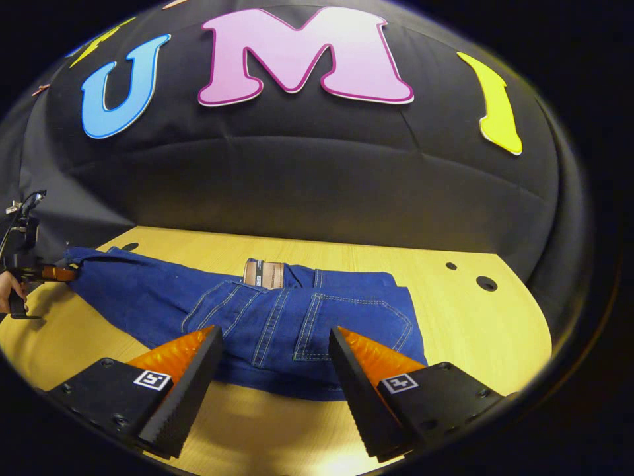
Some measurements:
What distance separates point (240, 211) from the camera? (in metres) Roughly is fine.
Approximately 0.47 m

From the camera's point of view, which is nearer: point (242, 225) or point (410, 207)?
Point (410, 207)

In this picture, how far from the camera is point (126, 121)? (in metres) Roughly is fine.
Approximately 0.28 m

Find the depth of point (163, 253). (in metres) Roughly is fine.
Approximately 0.45 m

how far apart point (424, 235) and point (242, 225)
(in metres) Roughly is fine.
Approximately 0.45 m

